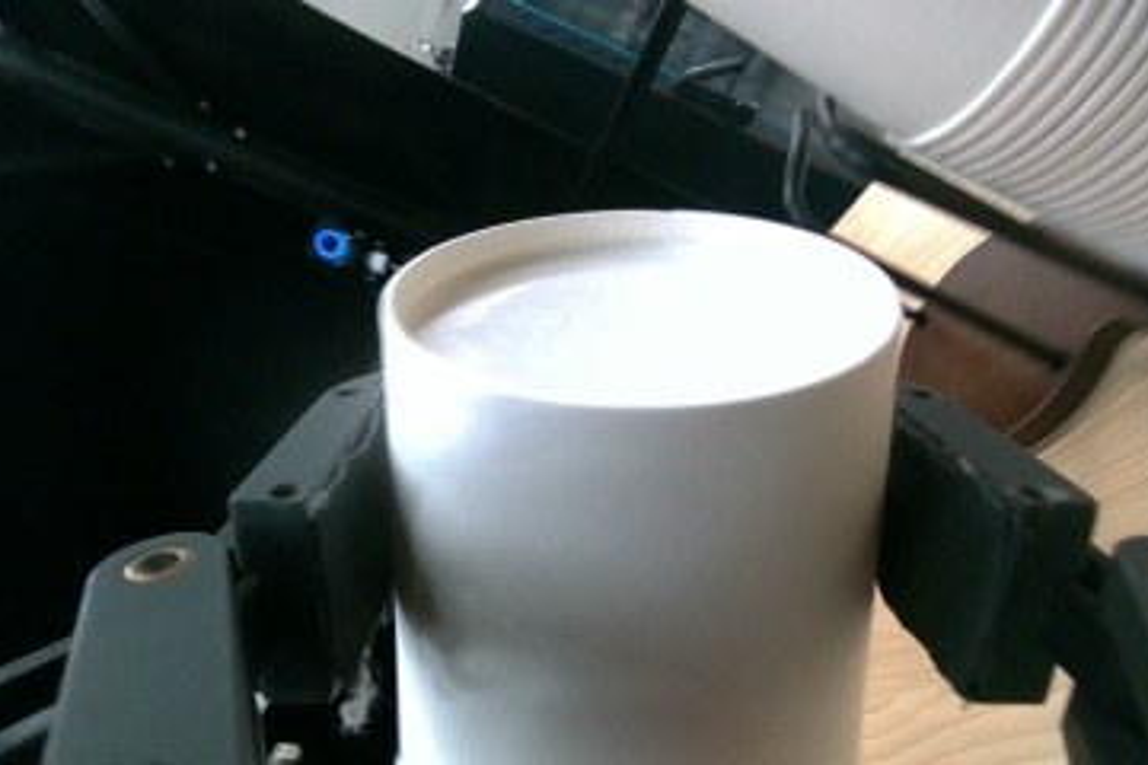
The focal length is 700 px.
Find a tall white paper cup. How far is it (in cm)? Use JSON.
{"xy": [639, 358], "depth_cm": 7.2}
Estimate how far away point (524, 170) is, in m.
1.385
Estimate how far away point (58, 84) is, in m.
1.180
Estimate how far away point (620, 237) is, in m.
0.104
